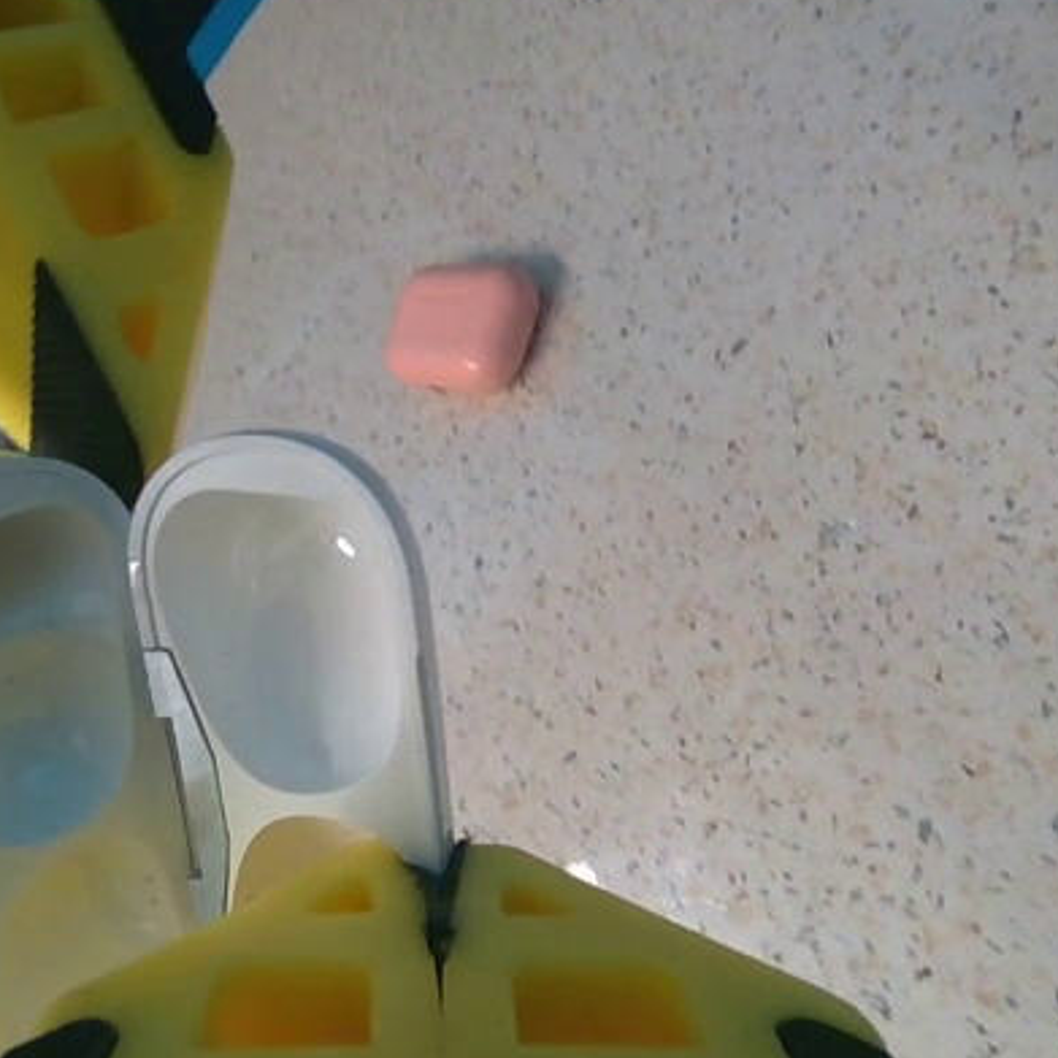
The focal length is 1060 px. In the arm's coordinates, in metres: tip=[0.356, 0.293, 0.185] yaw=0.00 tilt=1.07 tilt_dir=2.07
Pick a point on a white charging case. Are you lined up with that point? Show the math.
White charging case: at (277, 637)
Where the gripper would land if it went straight down: (1015, 937)
Error right in the image: about 0.002 m
Error up in the image: about 0.019 m
Image right, in the arm's axes = (cos(yaw), sin(yaw)) = (cos(0.00), sin(0.00)) = (1.000, 0.000)
Image up, in the arm's axes = (-sin(yaw), cos(yaw)) = (0.000, 1.000)
Move = error right * image right + error up * image up = 0.002 * (1.000, 0.000) + 0.019 * (0.000, 1.000) = (0.002, 0.019) m
Target = tip + move = (0.356, 0.293) + (0.002, 0.019) = (0.358, 0.312) m
Distance to move = sqrt(0.002^2 + 0.019^2) = 0.019 m
Lined up (within 0.02 m)? 0.019 < 0.02, so yes
